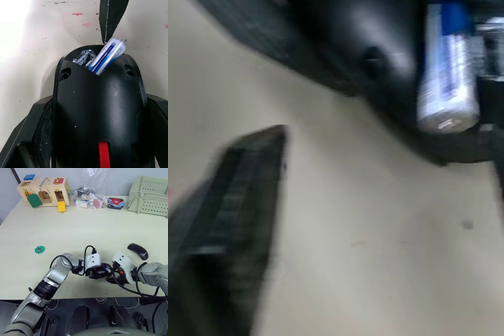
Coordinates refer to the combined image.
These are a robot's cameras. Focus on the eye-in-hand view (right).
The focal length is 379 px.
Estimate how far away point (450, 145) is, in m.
0.107
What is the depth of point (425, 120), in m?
0.099
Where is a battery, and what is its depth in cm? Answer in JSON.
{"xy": [448, 77], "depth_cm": 9.7}
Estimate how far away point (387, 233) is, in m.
0.120
